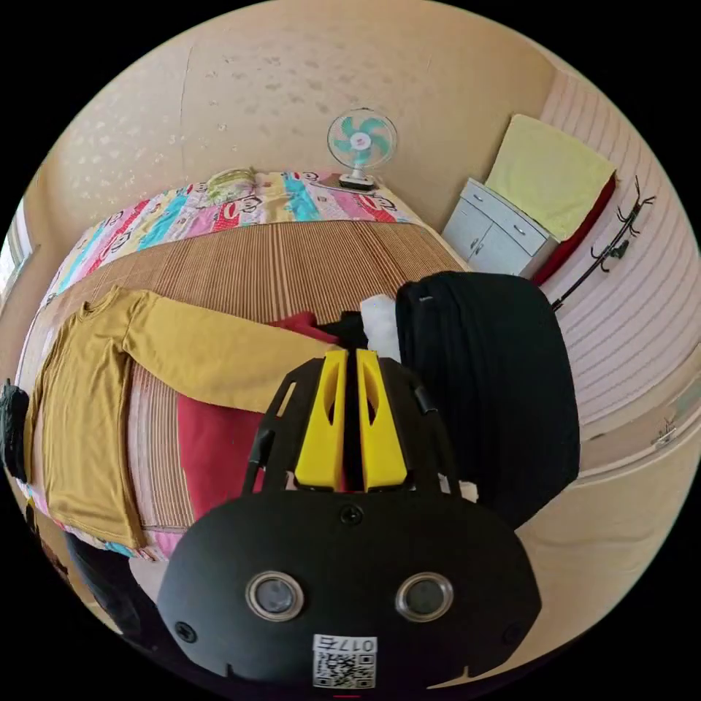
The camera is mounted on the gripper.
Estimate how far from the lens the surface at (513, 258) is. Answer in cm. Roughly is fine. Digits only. 121
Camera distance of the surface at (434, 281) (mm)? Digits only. 229
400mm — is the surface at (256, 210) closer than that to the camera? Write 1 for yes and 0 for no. 0
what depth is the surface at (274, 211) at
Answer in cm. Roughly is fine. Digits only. 75
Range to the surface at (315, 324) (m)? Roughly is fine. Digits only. 0.40
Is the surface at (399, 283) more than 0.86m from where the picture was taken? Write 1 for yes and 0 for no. 0
